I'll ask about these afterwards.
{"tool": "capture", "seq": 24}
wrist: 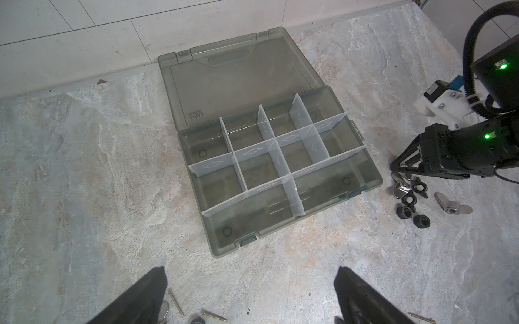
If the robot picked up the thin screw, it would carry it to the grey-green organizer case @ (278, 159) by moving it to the right in the frame.
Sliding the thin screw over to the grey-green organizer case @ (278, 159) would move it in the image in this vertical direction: up.
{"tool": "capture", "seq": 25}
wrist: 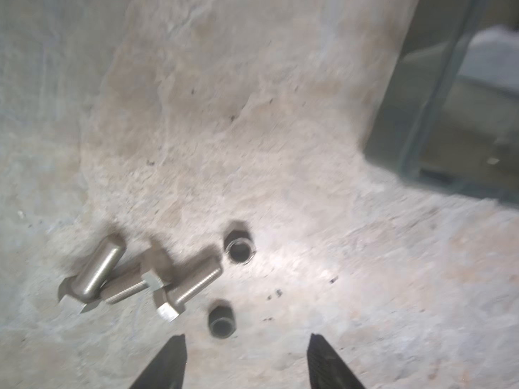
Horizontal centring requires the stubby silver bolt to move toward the right.
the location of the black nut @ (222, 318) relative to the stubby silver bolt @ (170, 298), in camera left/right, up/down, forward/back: 3.4 cm to the right, 2.1 cm down and 1.9 cm forward
